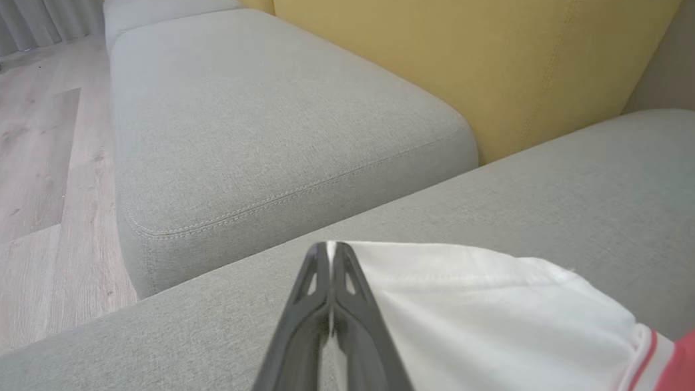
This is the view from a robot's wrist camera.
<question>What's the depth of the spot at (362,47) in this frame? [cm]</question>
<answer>Approx. 83.0cm</answer>
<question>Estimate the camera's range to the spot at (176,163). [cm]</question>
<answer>Approx. 42.9cm</answer>
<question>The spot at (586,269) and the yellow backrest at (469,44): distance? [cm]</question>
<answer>Approx. 43.7cm</answer>
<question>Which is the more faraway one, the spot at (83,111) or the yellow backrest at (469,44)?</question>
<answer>The spot at (83,111)</answer>
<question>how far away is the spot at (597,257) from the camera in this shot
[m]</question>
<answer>Approx. 0.259m</answer>
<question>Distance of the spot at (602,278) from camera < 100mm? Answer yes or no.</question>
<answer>No</answer>
